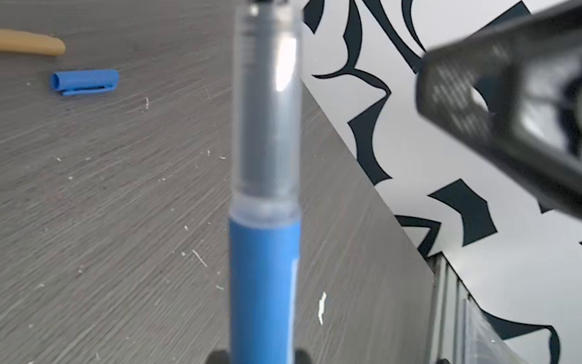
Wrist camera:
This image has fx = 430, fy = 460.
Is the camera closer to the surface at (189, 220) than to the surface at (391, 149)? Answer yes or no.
yes
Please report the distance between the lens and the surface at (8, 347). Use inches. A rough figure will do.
8 in
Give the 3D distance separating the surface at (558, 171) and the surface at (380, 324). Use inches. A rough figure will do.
17 in
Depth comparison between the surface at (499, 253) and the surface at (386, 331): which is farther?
the surface at (499, 253)
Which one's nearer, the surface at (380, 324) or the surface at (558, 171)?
the surface at (558, 171)
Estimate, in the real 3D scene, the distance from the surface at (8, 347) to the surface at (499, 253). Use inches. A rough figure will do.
27 in
